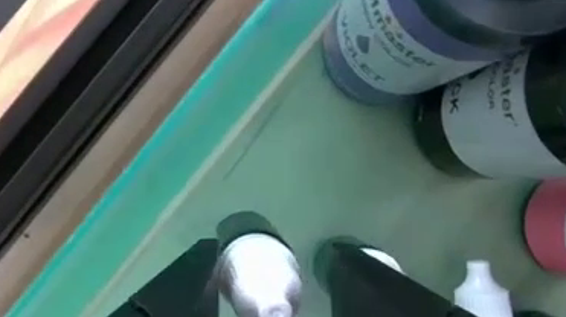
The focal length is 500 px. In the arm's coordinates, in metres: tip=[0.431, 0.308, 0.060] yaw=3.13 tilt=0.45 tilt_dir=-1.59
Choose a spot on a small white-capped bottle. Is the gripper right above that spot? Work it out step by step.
Small white-capped bottle: at (258, 281)
Where the gripper would land: (284, 267)
Offset right in the image ~ -0.006 m
Offset up in the image ~ -0.002 m
Image right, in the arm's axes = (cos(yaw), sin(yaw)) = (cos(3.13), sin(3.13)) = (-1.000, 0.012)
Image up, in the arm's axes = (-sin(yaw), cos(yaw)) = (-0.012, -1.000)
Move = offset right * image right + offset up * image up = -0.006 * (-1.000, 0.012) + (-0.002) * (-0.012, -1.000) = (0.006, 0.002) m
Target = tip + move = (0.431, 0.308) + (0.006, 0.002) = (0.437, 0.310) m
Length of the move = sqrt(0.006**2 + 0.002**2) = 0.006 m
Lined up (within 0.02 m)? 0.006 < 0.02, so yes
